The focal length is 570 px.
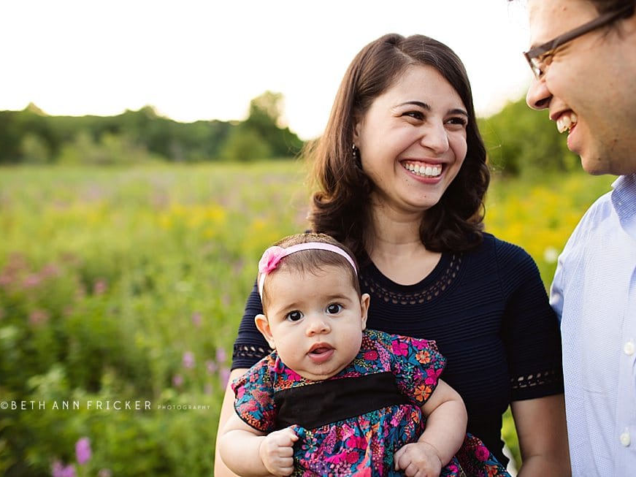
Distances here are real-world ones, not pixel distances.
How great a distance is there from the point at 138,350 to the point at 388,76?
3.21 m

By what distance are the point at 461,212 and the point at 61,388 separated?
8.96 feet

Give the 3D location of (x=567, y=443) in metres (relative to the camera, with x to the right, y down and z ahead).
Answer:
(0.88, 0.72, 1.99)

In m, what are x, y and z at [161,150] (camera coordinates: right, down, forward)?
(-5.22, -2.93, 18.86)

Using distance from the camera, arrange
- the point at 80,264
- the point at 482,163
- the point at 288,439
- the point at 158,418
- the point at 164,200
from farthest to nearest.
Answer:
the point at 164,200 → the point at 80,264 → the point at 158,418 → the point at 482,163 → the point at 288,439

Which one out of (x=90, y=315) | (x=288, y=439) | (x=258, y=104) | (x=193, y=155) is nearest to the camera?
(x=288, y=439)

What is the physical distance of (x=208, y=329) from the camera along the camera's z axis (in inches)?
175

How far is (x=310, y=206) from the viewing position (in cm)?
233

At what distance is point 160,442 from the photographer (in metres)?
3.30

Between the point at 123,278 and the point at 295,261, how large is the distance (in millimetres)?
4140

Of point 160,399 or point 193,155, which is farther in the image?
point 193,155

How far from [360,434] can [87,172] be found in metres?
12.1

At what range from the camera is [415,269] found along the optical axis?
2.12 meters

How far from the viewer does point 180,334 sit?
4368 mm

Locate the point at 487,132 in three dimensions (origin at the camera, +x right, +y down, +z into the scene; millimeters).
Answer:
(892, -558, 2979)

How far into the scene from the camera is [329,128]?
229 cm

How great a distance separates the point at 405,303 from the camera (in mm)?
2024

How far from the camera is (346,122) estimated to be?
2.17m

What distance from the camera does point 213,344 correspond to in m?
4.36

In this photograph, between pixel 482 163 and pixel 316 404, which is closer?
pixel 316 404

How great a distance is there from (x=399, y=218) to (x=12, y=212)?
7.36 metres

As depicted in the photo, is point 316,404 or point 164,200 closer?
point 316,404

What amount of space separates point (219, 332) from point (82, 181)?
7.78 metres
